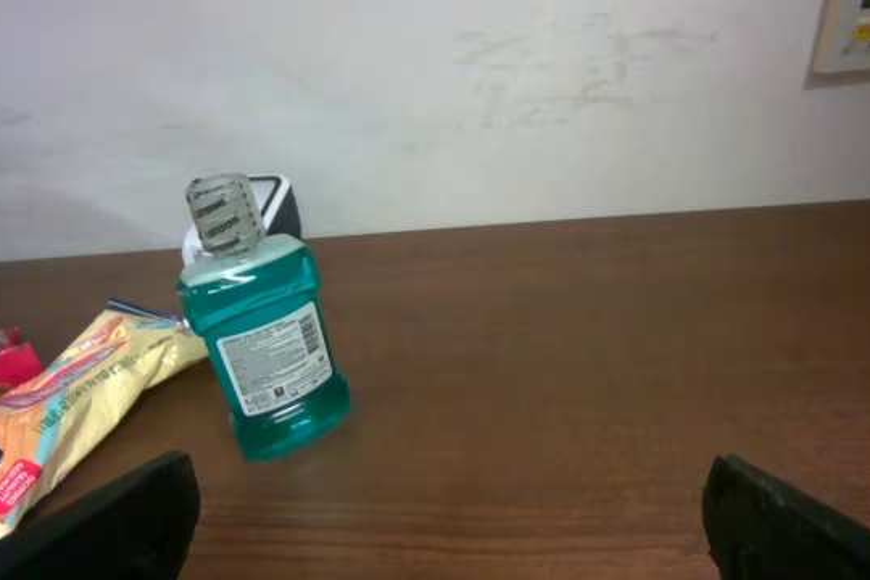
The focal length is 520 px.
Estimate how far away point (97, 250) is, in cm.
67.9
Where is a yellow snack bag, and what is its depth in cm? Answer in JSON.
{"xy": [13, 440], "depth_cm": 30.7}
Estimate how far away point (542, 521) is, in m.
0.276
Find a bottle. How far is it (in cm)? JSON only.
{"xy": [247, 289], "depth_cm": 27.9}
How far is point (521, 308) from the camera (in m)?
0.462
